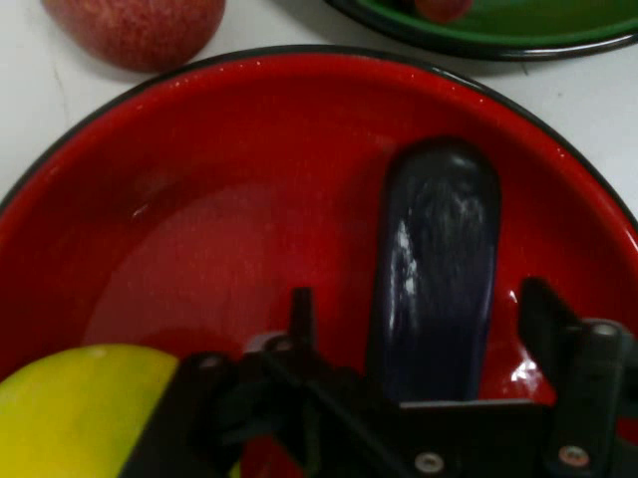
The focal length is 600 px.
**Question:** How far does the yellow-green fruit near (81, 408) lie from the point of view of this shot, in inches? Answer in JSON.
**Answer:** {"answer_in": 6.3}

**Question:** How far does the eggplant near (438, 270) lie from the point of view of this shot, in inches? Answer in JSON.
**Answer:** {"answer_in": 7.1}

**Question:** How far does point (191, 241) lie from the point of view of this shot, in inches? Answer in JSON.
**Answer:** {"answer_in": 8.6}

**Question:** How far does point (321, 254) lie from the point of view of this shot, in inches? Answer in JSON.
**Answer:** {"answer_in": 8.6}

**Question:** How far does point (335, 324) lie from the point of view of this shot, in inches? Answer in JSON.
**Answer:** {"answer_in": 8.5}

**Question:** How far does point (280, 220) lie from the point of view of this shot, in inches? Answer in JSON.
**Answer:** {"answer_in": 8.6}

